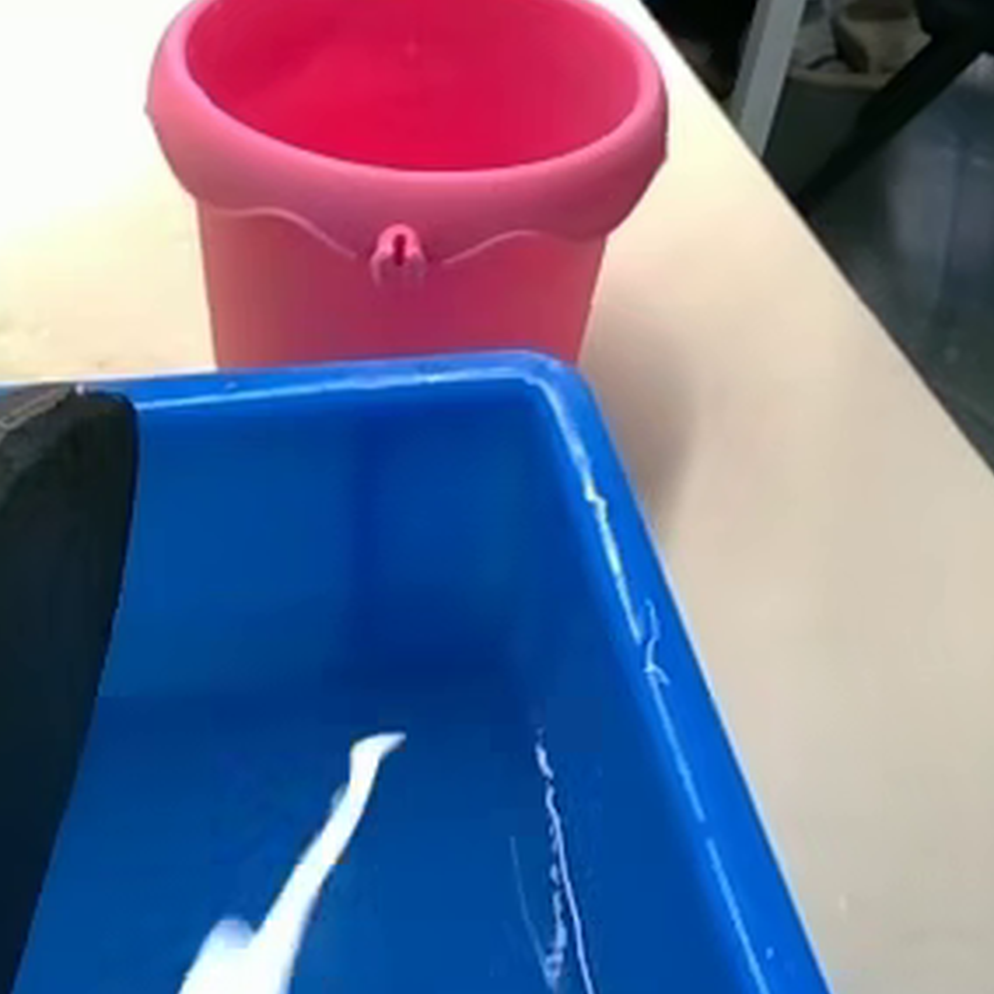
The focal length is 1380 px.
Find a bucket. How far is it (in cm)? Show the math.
Position in the image: (348, 229)
Endpoints: (174, 165), (664, 154)
Size in the image = √((664 − 174)² + (165 − 154)²) = 490 px
True size ≈ 10.0 cm
Depth = focal length × true size / size in the image = 1380 × 10.0 / 490 = 28.2 cm
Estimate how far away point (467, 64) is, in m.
0.338
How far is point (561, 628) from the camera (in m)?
0.223
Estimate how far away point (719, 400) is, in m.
0.373
